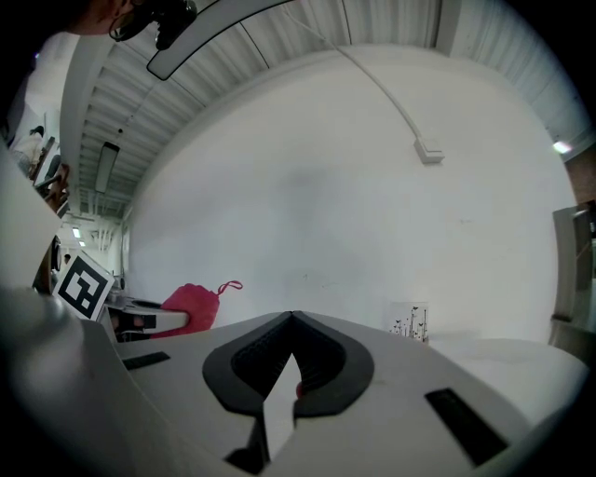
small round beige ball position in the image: No small round beige ball in this image
the surface at (278, 171) depth estimate: 53.6 centimeters
the red cloth depth: 18.3 centimeters
Distance (the surface at (202, 277), the surface at (201, 324)): 55.4 centimeters
